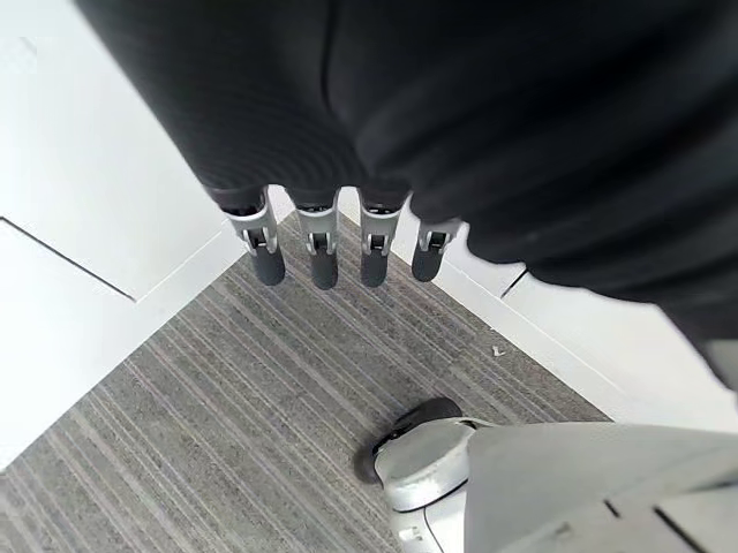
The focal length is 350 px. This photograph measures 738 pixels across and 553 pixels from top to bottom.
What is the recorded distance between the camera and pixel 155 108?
0.227 feet

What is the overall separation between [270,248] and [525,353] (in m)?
0.509

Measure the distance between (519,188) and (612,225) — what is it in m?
0.021

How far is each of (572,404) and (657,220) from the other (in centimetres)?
56.7

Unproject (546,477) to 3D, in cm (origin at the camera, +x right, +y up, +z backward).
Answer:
(5.0, -5.8, -10.6)

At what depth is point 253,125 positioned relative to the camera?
7.3 cm

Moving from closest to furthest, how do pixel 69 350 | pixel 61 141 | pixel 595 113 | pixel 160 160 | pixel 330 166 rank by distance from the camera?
1. pixel 595 113
2. pixel 330 166
3. pixel 61 141
4. pixel 160 160
5. pixel 69 350

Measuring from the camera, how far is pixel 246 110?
6.9 cm

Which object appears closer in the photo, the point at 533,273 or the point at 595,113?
the point at 595,113

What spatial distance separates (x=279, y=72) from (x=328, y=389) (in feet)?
1.753

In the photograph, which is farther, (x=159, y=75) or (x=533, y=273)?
(x=533, y=273)

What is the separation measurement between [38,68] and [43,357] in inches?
15.14

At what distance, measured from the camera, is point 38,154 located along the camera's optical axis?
297 mm

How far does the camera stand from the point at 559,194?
0.063m

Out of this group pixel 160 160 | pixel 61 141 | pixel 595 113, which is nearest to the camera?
pixel 595 113

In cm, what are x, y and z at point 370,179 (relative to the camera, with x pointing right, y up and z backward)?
(-0.2, 2.8, -9.1)

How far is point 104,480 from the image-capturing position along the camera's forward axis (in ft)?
1.641

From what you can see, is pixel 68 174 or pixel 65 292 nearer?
pixel 68 174

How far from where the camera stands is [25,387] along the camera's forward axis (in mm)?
476

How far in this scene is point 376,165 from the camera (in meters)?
0.076

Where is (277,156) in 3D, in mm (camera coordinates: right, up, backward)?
(-25, 31, -84)

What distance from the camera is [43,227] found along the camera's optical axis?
34.4 centimetres

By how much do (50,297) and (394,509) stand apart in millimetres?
449
